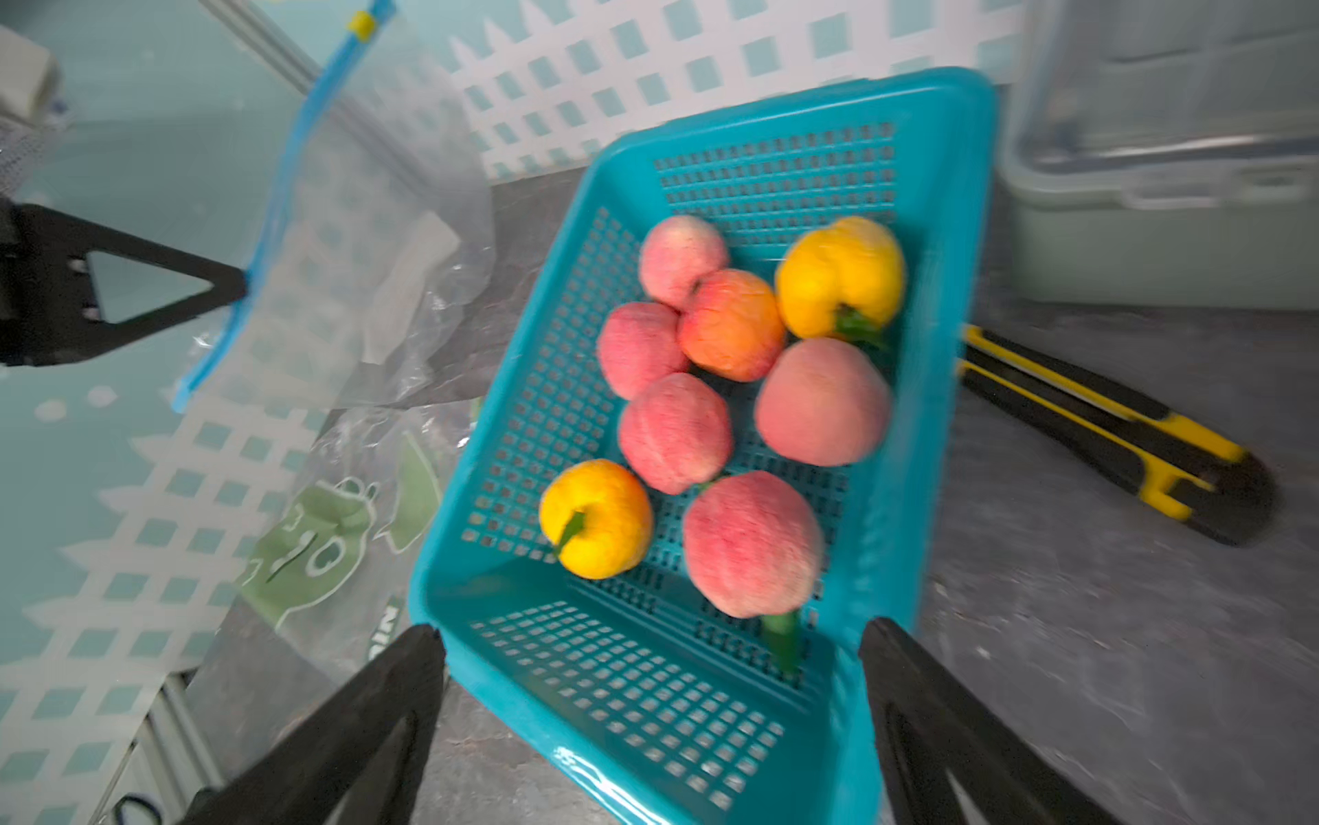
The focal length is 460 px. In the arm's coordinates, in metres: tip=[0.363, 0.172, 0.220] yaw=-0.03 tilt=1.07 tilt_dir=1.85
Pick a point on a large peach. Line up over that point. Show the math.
Large peach: pixel (753, 540)
Spot straight below the gripper: (830, 679)
Gap right in the picture ≈ -0.016 m
Gap up in the picture ≈ 0.056 m
Picture right, in the arm's axes = (cos(yaw), sin(yaw)) = (cos(-0.03), sin(-0.03)) = (1.000, -0.030)
Picture up, in the arm's axes = (-sin(yaw), cos(yaw)) = (0.030, 1.000)
Move = gap right · picture right + gap up · picture up = -0.016 · (1.000, -0.030) + 0.056 · (0.030, 1.000) = (-0.014, 0.056) m
Goal = tip + move = (0.363, 0.172) + (-0.014, 0.056) = (0.349, 0.228) m
Length of the move = √((-0.014)² + 0.056²) = 0.058 m
Lined up to begin with (within 0.02 m)? 0.058 ≥ 0.02, so no
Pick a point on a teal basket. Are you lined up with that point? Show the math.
Teal basket: pixel (639, 685)
Spot straight below the gripper: (830, 679)
Gap right in the picture ≈ -0.089 m
Gap up in the picture ≈ -0.005 m
Picture right, in the arm's axes = (cos(yaw), sin(yaw)) = (cos(-0.03), sin(-0.03)) = (1.000, -0.030)
Picture up, in the arm's axes = (-sin(yaw), cos(yaw)) = (0.030, 1.000)
Move = gap right · picture right + gap up · picture up = -0.089 · (1.000, -0.030) + (-0.005) · (0.030, 1.000) = (-0.089, -0.002) m
Goal = tip + move = (0.363, 0.172) + (-0.089, -0.002) = (0.274, 0.170) m
Length of the move = √((-0.089)² + (-0.002)²) = 0.089 m
Lined up (within 0.02 m)? 0.089 ≥ 0.02, so no
